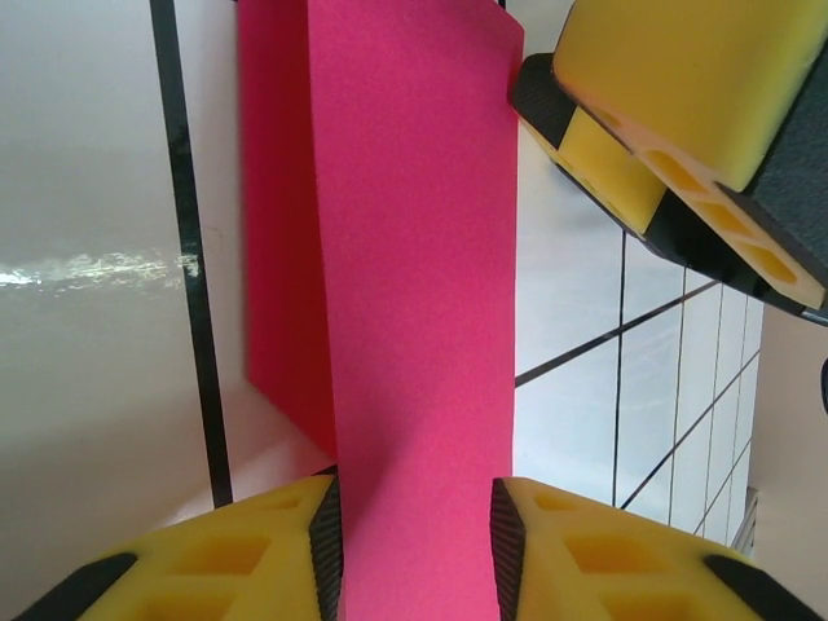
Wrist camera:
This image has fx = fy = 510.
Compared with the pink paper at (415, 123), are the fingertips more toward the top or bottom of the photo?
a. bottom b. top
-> a
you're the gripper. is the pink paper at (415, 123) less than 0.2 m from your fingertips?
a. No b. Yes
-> b
